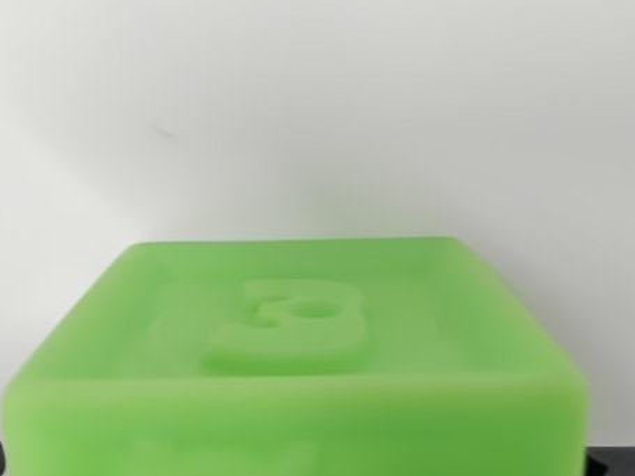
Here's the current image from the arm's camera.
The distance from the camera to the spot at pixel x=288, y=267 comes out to 99 mm.
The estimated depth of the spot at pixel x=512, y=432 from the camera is 69 mm.
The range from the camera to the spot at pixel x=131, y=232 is 113 mm.
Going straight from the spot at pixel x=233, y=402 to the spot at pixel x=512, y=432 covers 27 mm.
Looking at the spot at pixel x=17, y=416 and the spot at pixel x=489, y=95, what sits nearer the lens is the spot at pixel x=17, y=416.
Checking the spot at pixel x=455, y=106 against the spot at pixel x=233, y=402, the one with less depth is the spot at pixel x=233, y=402.
